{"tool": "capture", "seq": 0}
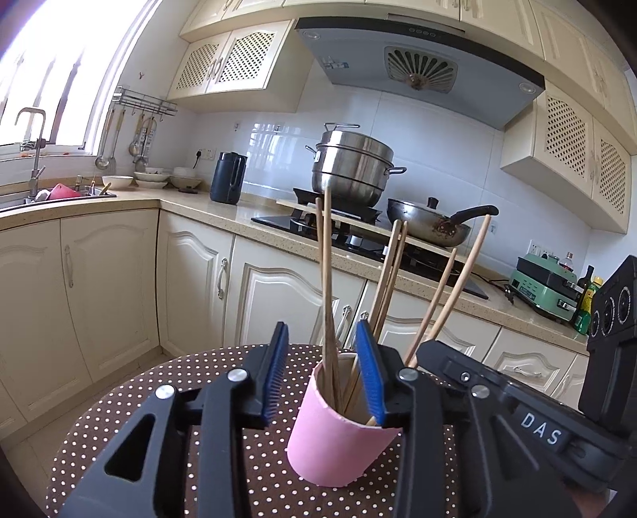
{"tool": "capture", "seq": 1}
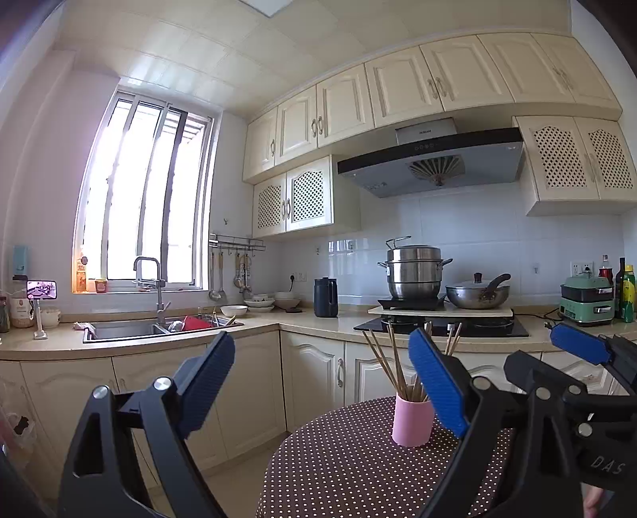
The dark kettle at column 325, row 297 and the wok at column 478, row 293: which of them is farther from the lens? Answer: the dark kettle
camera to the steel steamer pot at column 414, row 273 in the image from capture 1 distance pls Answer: around 40.1 inches
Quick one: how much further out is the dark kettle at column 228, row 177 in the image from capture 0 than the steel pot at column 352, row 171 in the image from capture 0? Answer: around 7.9 inches
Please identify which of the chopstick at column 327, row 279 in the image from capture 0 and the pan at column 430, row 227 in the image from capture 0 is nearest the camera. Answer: the chopstick
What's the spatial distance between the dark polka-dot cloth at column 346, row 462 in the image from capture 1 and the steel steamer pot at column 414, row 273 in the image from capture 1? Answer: around 33.2 inches
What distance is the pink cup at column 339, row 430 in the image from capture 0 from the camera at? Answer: around 4.9 inches
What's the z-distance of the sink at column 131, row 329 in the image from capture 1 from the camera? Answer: around 38.1 inches
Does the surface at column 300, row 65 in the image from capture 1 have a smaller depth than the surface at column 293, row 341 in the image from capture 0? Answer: no
